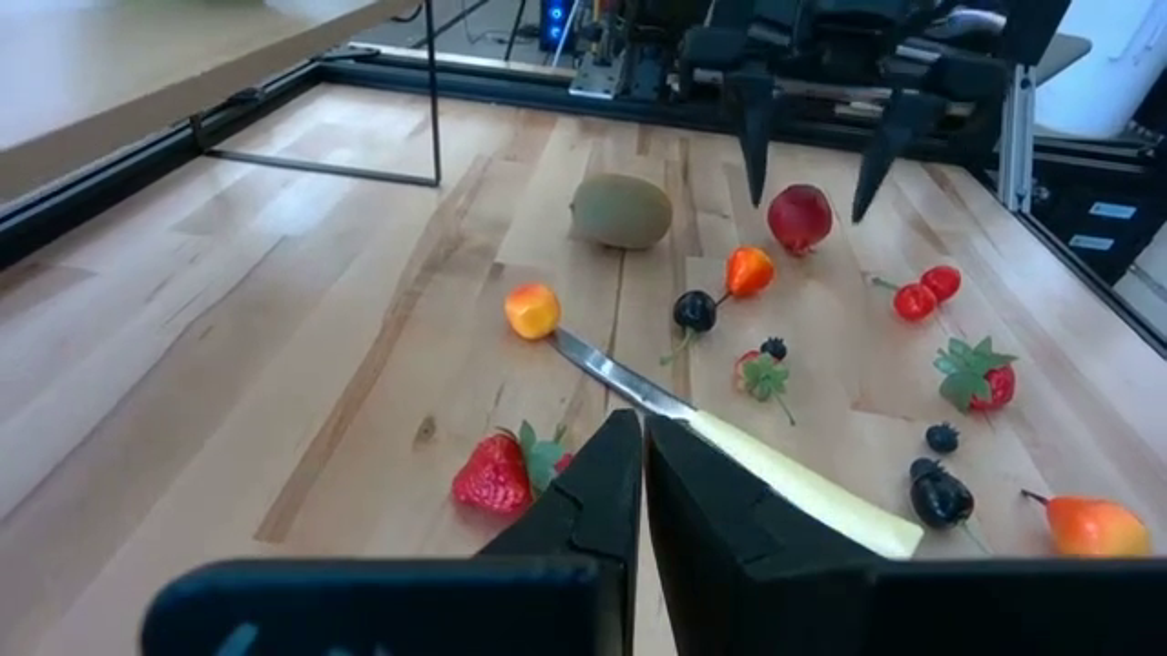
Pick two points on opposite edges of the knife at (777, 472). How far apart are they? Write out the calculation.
Physical size ≈ 19.3 cm
Edges: (557, 349), (914, 550)
Apparent size = √((914 − 557)² + (550 − 349)²) = 410 px
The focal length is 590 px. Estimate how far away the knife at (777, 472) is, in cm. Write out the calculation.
Distance = focal length × physical size / apparent size = 590 × 19.3 / 410 = 27.8 cm
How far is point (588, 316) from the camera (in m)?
0.363
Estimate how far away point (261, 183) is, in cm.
45.7
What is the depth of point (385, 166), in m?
0.504
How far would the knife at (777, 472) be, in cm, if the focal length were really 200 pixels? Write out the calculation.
Distance = focal length × physical size / apparent size = 200 × 19.3 / 410 = 9.4 cm
